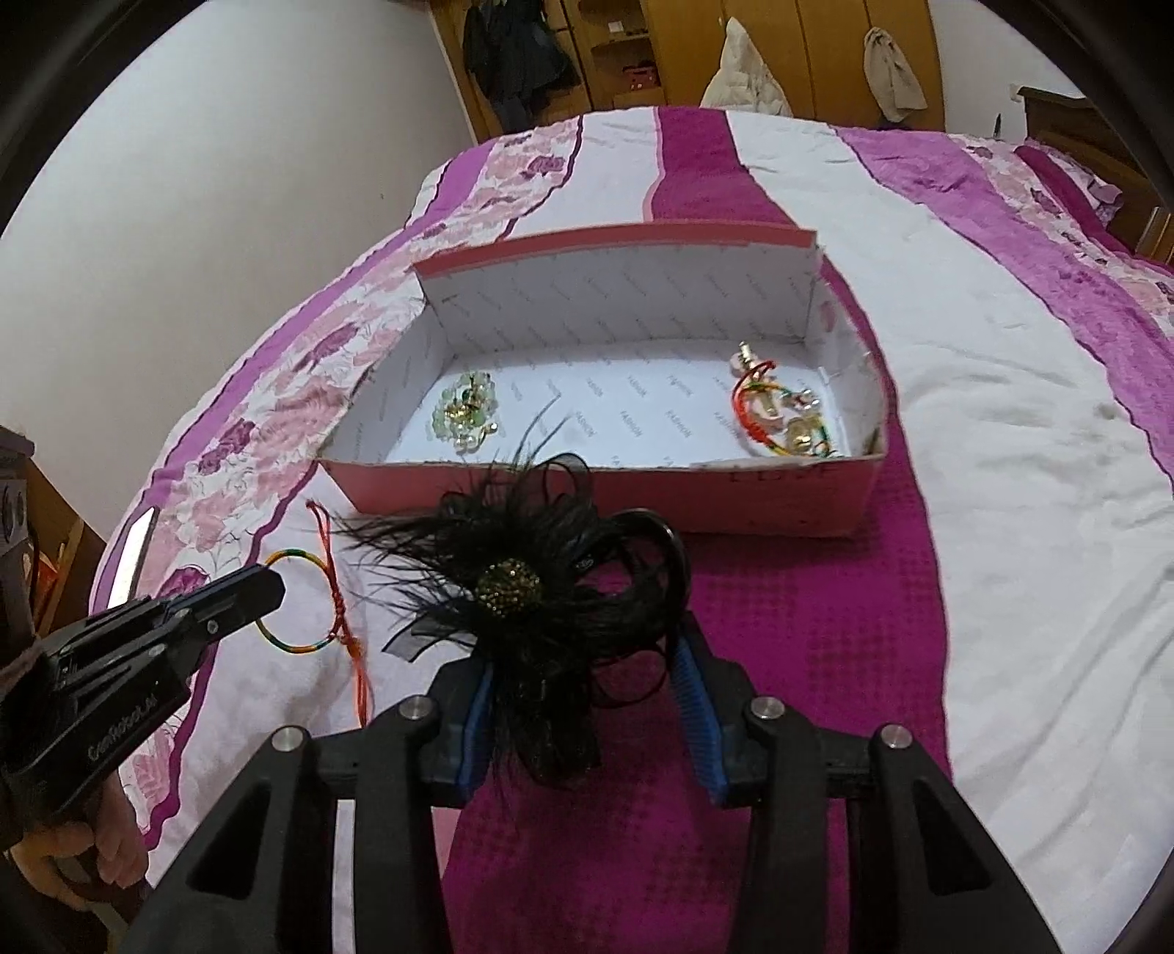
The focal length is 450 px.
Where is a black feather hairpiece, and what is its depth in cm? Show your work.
Position in the image: (560, 591)
Endpoints: (473, 646), (666, 524)
Size in the image = √((666 - 473)² + (646 - 524)²) = 228 px
Physical size ≈ 5.0 cm
Depth = focal length · physical size / size in the image = 450 · 5.0 / 228 = 9.9 cm
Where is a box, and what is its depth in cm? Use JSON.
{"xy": [605, 336], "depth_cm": 30.3}
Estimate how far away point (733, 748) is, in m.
0.07
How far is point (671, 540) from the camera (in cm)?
9.4
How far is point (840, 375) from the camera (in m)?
0.21
